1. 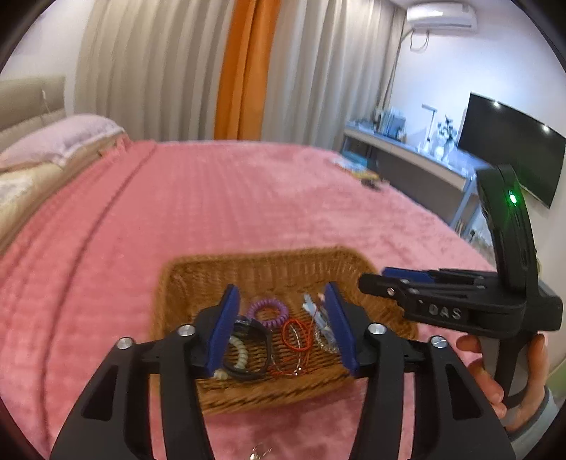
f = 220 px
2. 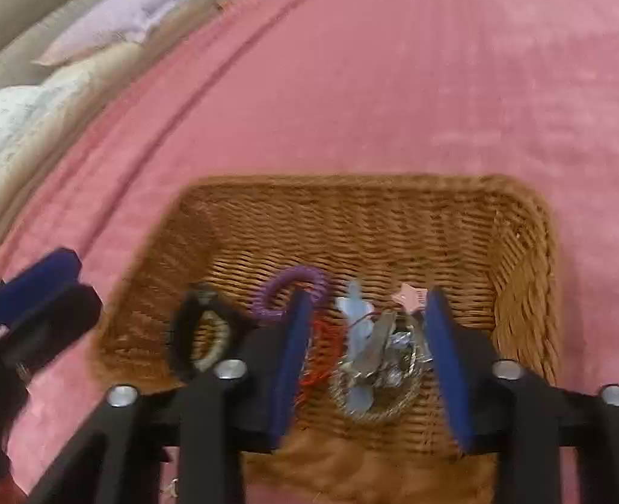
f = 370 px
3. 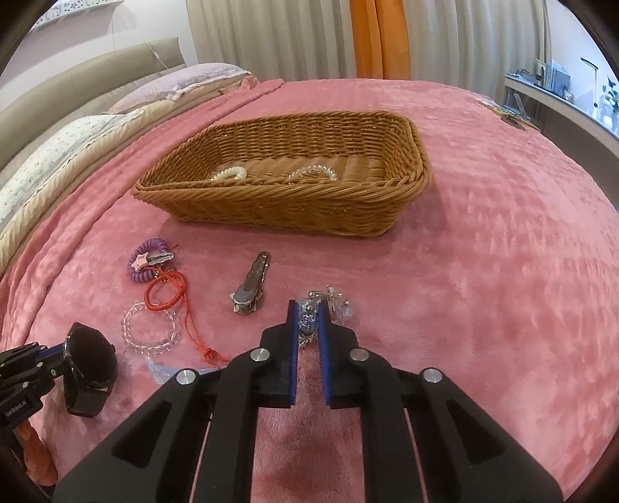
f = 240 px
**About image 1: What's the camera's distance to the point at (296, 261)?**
31 cm

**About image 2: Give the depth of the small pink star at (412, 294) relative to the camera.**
21 cm

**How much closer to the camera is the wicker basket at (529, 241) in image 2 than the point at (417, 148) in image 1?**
154 cm

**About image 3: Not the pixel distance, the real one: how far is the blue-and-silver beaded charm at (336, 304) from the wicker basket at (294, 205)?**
7 cm

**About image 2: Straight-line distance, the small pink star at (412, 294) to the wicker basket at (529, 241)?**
8 cm

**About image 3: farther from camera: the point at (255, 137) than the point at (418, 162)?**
yep

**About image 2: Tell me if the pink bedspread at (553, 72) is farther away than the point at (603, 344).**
yep

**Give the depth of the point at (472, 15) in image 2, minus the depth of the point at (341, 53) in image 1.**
-103 cm

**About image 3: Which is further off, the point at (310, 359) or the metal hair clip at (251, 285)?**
the metal hair clip at (251, 285)

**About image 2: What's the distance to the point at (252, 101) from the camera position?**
50 cm

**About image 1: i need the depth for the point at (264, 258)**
29 cm

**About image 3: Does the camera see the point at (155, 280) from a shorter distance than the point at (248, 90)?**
yep

